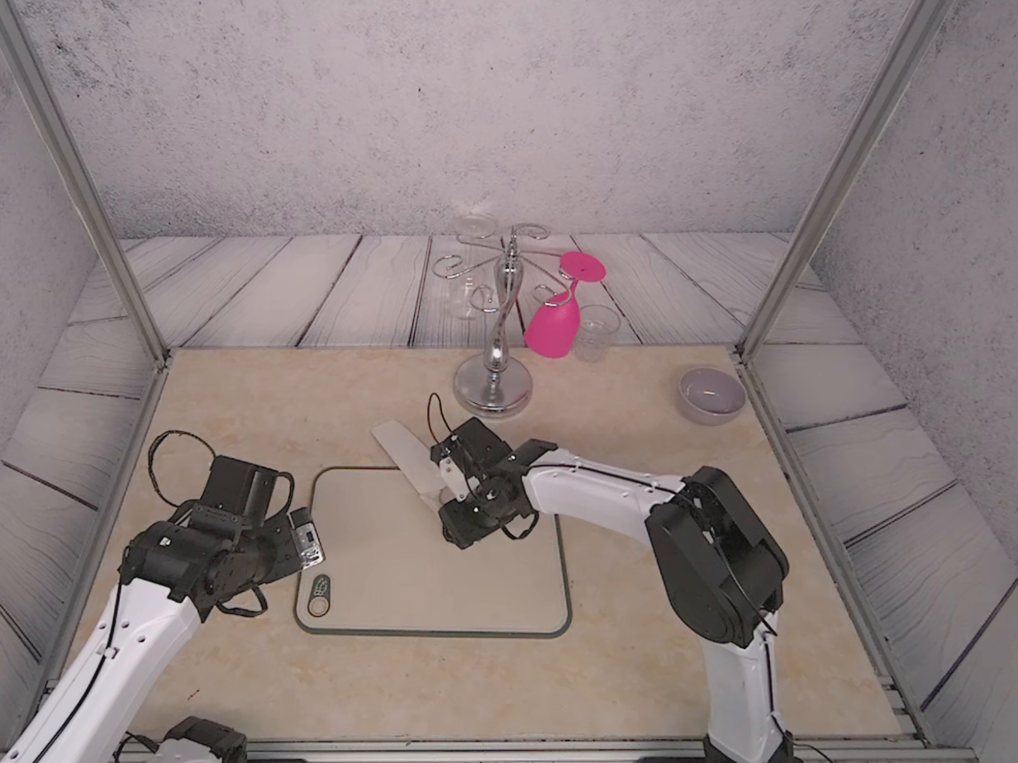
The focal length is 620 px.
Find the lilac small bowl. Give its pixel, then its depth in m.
(708, 395), 1.115 m
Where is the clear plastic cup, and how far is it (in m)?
(598, 323), 1.221 m
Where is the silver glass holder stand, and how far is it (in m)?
(518, 265), 0.961 m
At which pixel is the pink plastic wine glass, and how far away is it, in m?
(552, 330), 1.050 m
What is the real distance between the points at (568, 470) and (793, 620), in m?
0.506
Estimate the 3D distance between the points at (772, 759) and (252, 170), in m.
1.024
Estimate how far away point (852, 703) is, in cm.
81.9
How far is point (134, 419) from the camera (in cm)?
119.3
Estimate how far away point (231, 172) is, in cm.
99.5
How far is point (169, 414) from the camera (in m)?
1.143
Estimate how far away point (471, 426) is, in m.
0.792
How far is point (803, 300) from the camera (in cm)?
111.1
